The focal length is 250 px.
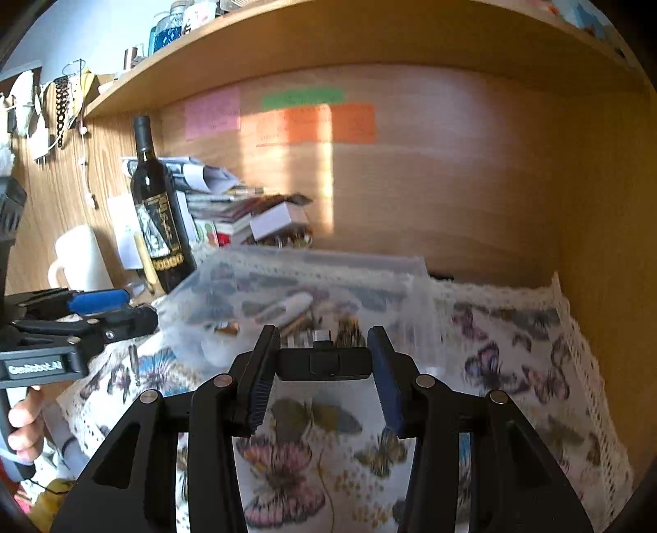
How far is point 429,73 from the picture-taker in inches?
9.40

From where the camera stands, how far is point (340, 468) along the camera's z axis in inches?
5.51

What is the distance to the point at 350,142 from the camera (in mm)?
328

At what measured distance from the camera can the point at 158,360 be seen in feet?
0.72

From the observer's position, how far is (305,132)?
1.109ft

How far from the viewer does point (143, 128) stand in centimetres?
23.5

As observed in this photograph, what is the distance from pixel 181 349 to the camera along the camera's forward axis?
21.6 cm

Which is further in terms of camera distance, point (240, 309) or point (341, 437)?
point (240, 309)

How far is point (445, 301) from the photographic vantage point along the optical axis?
297 millimetres

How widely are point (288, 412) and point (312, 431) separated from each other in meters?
0.03

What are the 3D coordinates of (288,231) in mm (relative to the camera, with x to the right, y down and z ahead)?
(-52, -60, 373)

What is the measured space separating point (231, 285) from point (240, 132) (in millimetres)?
256

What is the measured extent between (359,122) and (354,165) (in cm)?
6.5

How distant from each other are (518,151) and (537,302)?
21.1 cm

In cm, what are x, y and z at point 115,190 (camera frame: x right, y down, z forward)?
(-38.3, -15.1, 33.2)

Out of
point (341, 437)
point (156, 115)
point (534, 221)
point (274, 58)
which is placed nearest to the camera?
point (341, 437)

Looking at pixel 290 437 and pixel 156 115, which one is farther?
pixel 156 115

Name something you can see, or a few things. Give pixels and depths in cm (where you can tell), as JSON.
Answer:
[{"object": "clear plastic bin", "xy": [361, 271]}, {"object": "small black usb-c dongle", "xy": [325, 363], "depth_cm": 10.6}]
